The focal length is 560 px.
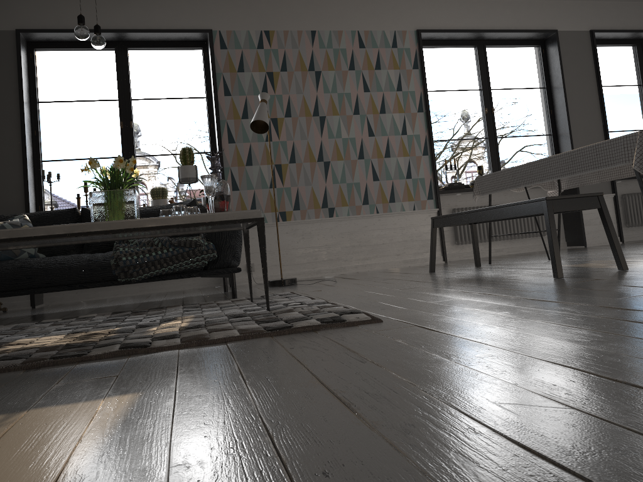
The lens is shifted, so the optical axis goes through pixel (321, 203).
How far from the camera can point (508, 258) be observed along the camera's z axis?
571 centimetres

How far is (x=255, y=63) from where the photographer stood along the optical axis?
5791 millimetres

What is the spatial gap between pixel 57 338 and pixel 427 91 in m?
4.79

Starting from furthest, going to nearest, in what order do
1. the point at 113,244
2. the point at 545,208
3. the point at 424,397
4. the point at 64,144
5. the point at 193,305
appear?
1. the point at 64,144
2. the point at 113,244
3. the point at 193,305
4. the point at 545,208
5. the point at 424,397

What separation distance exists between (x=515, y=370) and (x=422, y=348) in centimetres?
36

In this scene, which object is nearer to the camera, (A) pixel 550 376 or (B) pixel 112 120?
(A) pixel 550 376

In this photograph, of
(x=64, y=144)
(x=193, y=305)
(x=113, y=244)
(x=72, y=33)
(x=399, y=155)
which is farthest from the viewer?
(x=64, y=144)

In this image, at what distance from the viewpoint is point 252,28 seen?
5822 mm

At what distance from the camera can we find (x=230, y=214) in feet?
8.67

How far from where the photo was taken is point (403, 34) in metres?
6.23

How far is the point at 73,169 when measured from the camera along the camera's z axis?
34.3 metres

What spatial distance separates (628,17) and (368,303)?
248 inches

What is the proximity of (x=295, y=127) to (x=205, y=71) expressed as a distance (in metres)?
1.13

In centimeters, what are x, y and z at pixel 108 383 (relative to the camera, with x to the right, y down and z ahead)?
(-55, 47, 144)

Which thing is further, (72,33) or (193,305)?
(72,33)

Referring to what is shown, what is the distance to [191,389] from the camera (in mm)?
1282

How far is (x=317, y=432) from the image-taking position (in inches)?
35.1

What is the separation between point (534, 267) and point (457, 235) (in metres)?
2.30

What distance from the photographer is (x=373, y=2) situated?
20.3 ft

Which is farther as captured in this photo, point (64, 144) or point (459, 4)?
point (64, 144)

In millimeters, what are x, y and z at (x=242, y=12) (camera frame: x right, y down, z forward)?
(-824, -1991, 5812)

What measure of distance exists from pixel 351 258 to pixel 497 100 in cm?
3916

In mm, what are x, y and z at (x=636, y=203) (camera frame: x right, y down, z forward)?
(3945, 0, 6960)
